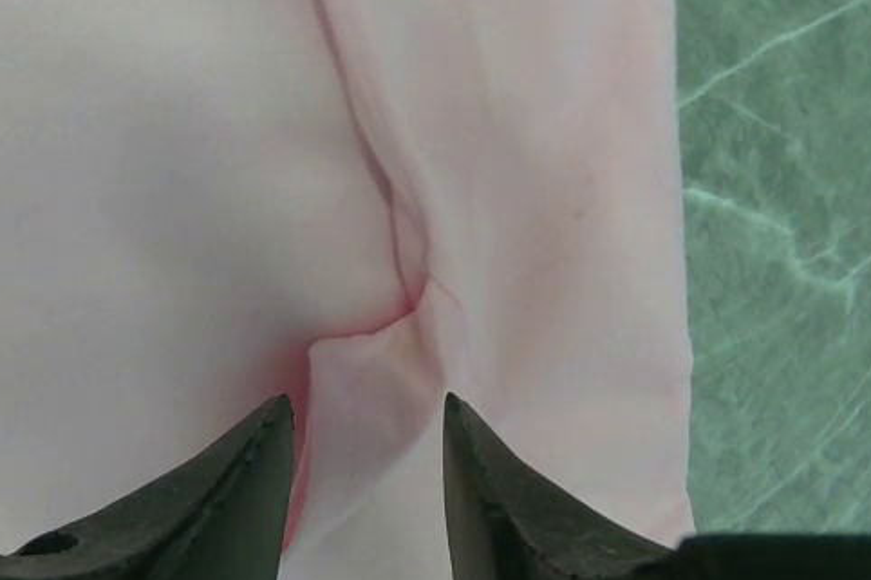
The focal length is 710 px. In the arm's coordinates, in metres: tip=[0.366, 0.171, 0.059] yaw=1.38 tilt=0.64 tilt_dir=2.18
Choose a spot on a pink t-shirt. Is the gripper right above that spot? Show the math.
Pink t-shirt: at (156, 161)
Spot straight below the gripper: (292, 332)
Offset right in the picture ≈ -0.029 m
Offset up in the picture ≈ 0.047 m
Picture right, in the arm's axes = (cos(yaw), sin(yaw)) = (cos(1.38), sin(1.38)) = (0.190, 0.982)
Picture up, in the arm's axes = (-sin(yaw), cos(yaw)) = (-0.982, 0.190)
Move = offset right × picture right + offset up × picture up = -0.029 × (0.190, 0.982) + 0.047 × (-0.982, 0.190) = (-0.052, -0.020) m
Goal = tip + move = (0.366, 0.171) + (-0.052, -0.020) = (0.314, 0.151) m
Length of the move = √((-0.052)² + (-0.020)²) = 0.056 m
Lined up (within 0.02 m)? 0.056 ≥ 0.02, so no
